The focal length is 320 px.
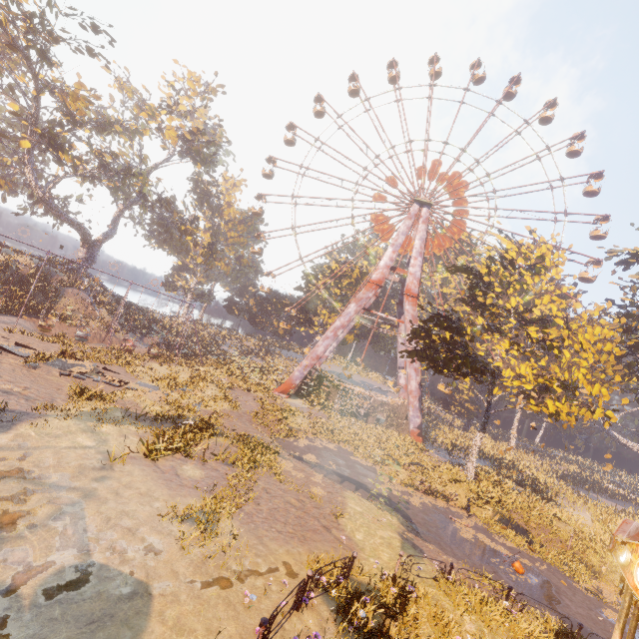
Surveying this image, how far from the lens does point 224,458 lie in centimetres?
1428

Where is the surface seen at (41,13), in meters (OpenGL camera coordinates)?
(-19.05, 20.97, -21.89)

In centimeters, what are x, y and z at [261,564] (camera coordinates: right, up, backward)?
(-161, -676, -881)

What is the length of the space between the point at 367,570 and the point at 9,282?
3565cm

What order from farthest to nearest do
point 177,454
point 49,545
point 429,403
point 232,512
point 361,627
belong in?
point 429,403
point 177,454
point 232,512
point 361,627
point 49,545

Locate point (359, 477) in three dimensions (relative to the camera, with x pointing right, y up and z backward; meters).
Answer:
(2.51, -9.81, -19.80)

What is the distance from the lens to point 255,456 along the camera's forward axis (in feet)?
49.9

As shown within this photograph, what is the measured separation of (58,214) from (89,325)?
12.8m

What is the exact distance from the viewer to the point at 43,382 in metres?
15.8

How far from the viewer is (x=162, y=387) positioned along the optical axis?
72.6 ft

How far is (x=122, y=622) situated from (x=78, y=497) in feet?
13.6

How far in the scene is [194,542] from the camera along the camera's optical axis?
8492 mm

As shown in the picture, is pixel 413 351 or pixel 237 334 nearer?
pixel 413 351

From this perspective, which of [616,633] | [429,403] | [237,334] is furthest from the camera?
[429,403]

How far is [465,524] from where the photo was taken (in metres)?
18.2

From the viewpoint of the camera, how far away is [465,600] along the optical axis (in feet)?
30.6

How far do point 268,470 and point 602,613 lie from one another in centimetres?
1601

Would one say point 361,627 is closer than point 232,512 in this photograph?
Yes

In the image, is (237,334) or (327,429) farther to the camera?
(237,334)

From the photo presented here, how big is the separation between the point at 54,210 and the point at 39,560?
3756 centimetres

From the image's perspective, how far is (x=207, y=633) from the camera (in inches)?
254

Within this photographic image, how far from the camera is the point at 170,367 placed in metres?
27.8

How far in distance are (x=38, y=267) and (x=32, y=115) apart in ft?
45.0
